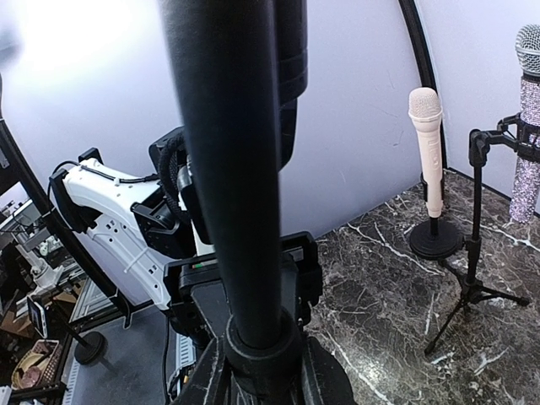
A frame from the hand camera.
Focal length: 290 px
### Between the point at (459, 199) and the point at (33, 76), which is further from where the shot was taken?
the point at (459, 199)

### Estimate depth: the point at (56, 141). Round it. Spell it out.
fifty-two centimetres

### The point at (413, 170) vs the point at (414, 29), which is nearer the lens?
the point at (414, 29)

